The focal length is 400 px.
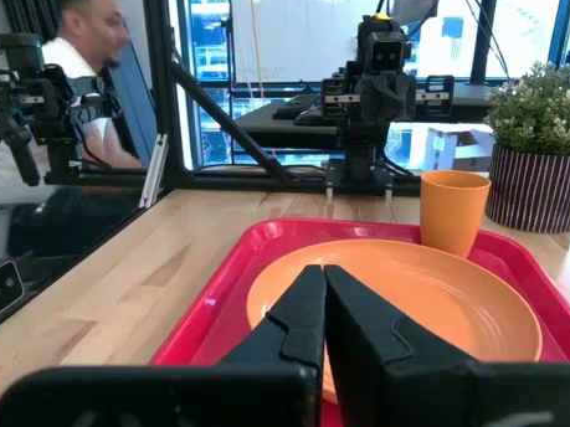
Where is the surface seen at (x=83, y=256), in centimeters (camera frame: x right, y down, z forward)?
(-25.8, 5.5, 51.5)

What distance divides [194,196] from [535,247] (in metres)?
0.552

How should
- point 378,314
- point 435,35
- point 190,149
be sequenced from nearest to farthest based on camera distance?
point 378,314 < point 190,149 < point 435,35

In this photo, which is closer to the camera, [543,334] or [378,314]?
[378,314]

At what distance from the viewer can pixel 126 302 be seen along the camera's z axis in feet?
1.395

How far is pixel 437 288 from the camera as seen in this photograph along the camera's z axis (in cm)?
42.2

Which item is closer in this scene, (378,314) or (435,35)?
(378,314)

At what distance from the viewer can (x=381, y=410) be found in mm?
61

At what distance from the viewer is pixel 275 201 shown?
0.723 meters

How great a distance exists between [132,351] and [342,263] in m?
0.234

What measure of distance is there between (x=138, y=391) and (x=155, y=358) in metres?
0.312

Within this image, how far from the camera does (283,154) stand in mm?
1080

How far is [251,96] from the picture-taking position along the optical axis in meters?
3.300

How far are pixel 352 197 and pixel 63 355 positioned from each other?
52.0 cm

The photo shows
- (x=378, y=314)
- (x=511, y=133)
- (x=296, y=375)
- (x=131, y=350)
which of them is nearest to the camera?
(x=296, y=375)

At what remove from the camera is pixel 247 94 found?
10.844 feet

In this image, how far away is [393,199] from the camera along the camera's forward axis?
72.4 centimetres

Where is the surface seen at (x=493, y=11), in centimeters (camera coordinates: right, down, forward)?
(71.5, -69.2, 136.7)

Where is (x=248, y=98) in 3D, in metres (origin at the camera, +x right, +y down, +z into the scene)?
(-0.295, -0.944, 3.313)

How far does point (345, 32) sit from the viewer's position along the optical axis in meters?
3.017

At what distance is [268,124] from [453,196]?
700 mm

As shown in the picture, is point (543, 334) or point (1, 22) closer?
point (543, 334)

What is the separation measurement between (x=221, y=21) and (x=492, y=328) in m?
3.298
